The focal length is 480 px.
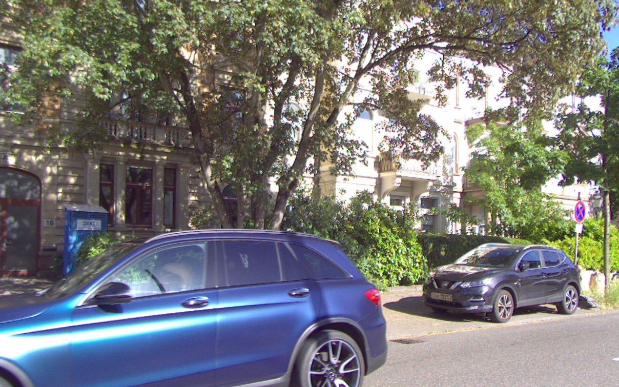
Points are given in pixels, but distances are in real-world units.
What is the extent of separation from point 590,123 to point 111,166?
49.4ft

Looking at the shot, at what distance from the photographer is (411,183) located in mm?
24611

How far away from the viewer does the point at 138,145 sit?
17045mm

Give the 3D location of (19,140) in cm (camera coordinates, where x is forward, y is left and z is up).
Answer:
(1599, 995, 177)

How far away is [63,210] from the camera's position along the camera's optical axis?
14221 mm

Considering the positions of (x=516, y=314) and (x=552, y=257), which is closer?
(x=516, y=314)

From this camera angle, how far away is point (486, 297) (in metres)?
10.2

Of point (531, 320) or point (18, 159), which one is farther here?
point (18, 159)

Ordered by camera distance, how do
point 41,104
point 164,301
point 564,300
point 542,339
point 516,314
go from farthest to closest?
point 564,300, point 516,314, point 41,104, point 542,339, point 164,301

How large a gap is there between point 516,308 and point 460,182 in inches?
711

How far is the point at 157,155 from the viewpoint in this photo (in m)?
17.6

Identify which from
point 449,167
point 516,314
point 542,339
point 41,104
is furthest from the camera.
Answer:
point 449,167

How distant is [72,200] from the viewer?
55.1ft

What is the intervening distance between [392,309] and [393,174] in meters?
18.2

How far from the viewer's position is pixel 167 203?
18.8 m

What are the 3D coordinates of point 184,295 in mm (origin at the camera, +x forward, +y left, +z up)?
(3533, 949, -737)

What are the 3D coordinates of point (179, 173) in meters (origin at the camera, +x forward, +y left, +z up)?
(18.01, 4.95, 0.70)

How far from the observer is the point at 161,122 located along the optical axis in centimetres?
1779

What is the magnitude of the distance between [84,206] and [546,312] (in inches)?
507

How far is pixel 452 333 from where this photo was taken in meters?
8.67

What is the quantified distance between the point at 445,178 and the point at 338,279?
22665 millimetres

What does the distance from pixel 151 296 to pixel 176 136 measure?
1332 centimetres

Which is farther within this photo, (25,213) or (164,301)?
(25,213)
